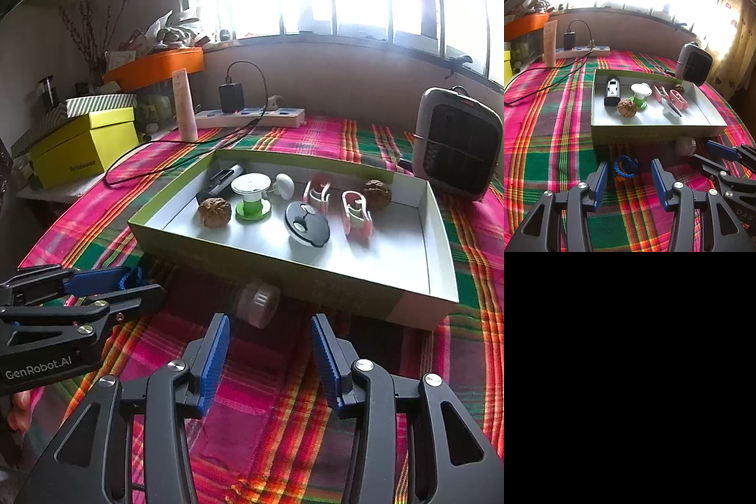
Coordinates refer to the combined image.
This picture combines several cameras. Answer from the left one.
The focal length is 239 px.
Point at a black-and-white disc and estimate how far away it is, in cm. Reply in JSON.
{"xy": [306, 229], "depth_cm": 17.5}
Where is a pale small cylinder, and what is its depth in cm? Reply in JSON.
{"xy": [259, 305], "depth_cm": 12.8}
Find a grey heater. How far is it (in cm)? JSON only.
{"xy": [456, 143], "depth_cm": 18.7}
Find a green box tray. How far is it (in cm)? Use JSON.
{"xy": [436, 217], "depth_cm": 16.0}
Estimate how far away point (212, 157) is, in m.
0.257
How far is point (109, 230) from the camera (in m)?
0.229
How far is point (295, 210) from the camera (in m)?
0.184
